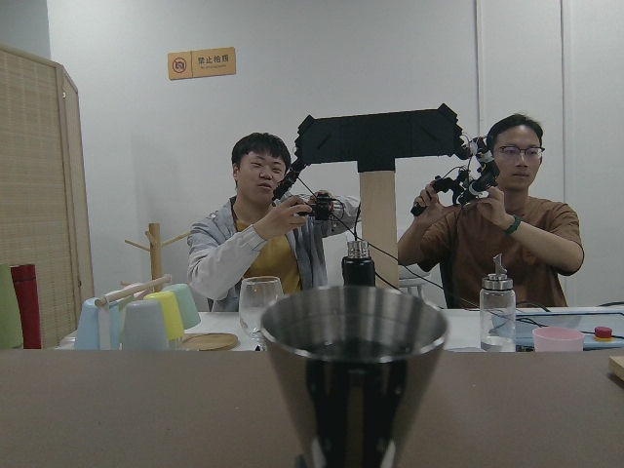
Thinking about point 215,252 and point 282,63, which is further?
point 282,63

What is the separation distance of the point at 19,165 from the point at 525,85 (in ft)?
7.760

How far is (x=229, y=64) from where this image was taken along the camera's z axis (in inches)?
100.89

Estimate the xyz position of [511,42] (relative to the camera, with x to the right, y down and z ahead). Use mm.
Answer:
(1045, -1022, 2377)

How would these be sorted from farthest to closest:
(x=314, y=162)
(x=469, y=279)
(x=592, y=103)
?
(x=592, y=103) > (x=469, y=279) > (x=314, y=162)

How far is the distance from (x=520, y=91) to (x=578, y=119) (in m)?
0.333

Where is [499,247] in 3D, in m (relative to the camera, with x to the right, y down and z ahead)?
(0.635, 0.036, 1.538)

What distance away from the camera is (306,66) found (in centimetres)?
251.6

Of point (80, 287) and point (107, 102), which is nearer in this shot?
point (80, 287)

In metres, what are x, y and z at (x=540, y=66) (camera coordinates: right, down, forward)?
(1.193, -0.889, 2.365)

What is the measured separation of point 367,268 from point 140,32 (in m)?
2.322

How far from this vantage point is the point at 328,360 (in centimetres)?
15.3

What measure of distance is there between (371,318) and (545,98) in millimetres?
2582

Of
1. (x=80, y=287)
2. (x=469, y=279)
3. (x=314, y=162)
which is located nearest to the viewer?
(x=314, y=162)

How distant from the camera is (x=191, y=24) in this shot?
257.5cm

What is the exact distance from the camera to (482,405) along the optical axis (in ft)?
1.490

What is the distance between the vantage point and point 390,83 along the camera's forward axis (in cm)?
247.1

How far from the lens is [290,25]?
251.1 centimetres

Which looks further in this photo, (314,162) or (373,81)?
(373,81)

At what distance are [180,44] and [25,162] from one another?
1278 millimetres

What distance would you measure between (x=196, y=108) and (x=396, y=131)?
1728 mm

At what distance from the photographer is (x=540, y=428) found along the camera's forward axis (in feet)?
1.317

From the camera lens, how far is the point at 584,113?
2349 millimetres
